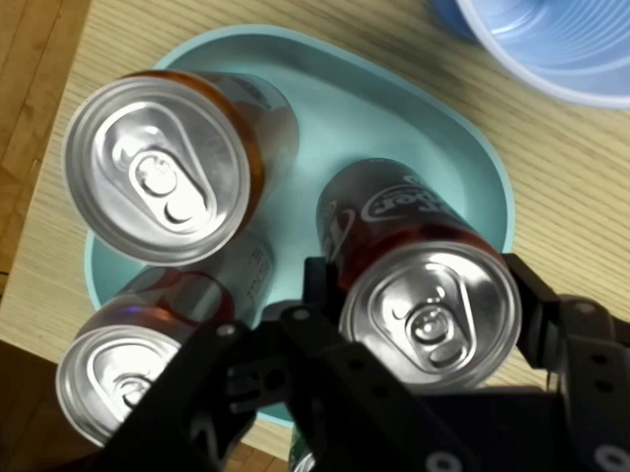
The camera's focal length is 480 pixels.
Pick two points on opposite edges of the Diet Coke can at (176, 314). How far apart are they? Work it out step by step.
Real span ≈ 11.3 cm
Opposite edges: (62, 406), (263, 245)
Apparent span = √((263 - 62)² + (406 - 245)²) = 258 px
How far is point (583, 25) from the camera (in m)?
0.178
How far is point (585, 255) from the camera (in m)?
0.253
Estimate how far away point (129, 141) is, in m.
0.133
